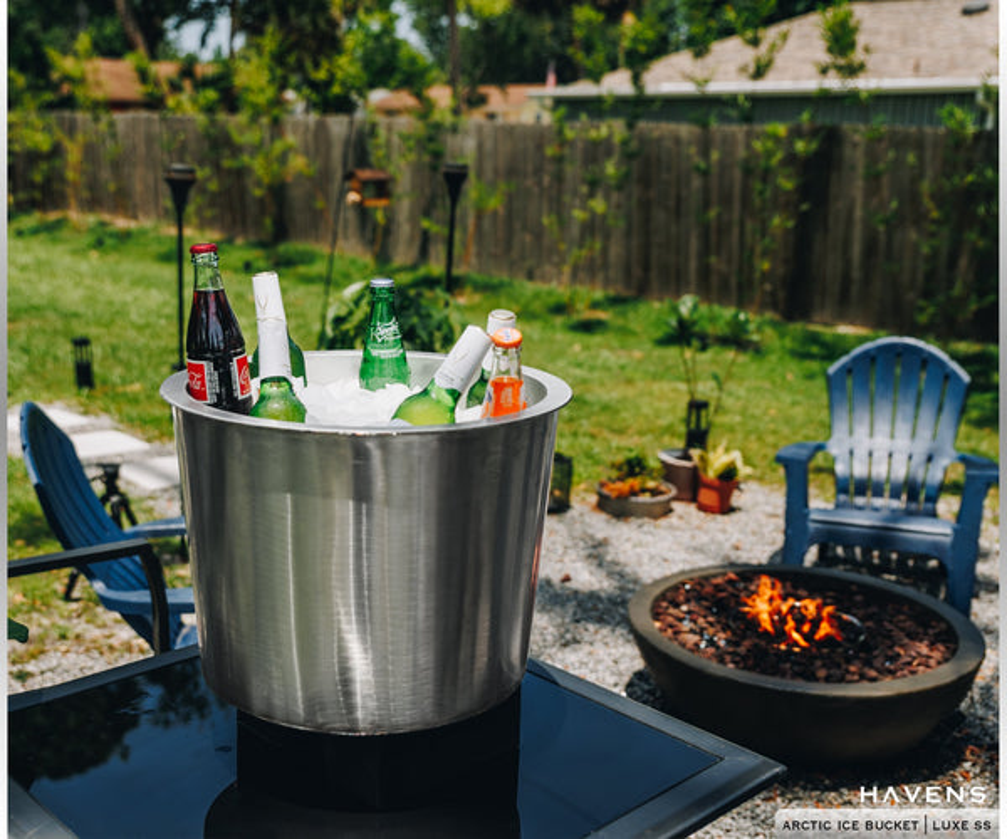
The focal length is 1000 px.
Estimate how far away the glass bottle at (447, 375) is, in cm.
115.5
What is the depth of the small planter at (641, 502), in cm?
518.8
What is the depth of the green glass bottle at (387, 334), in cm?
128.6
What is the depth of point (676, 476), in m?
5.49
